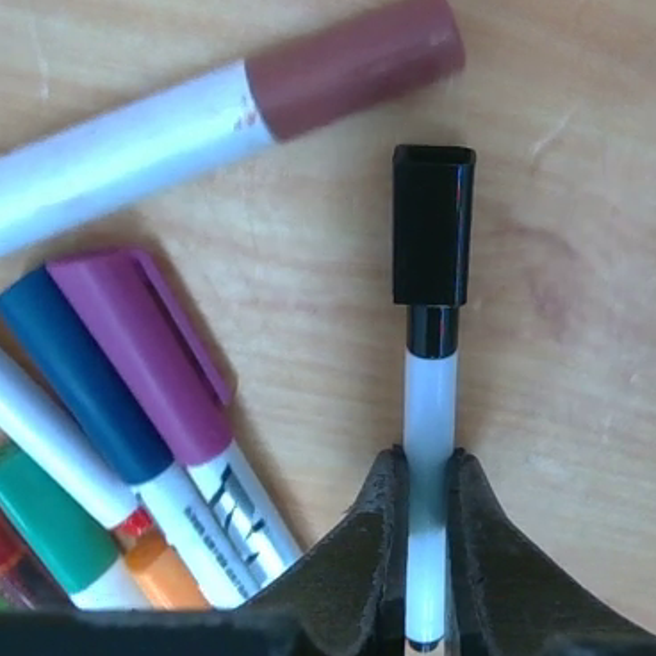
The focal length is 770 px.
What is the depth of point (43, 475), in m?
0.144
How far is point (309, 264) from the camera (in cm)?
13.3
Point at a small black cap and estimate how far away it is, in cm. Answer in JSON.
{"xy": [432, 170], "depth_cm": 11.3}
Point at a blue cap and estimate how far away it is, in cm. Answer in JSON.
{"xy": [32, 307], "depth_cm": 12.4}
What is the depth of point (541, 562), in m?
0.092
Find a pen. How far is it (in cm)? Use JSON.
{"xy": [111, 282], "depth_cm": 12.3}
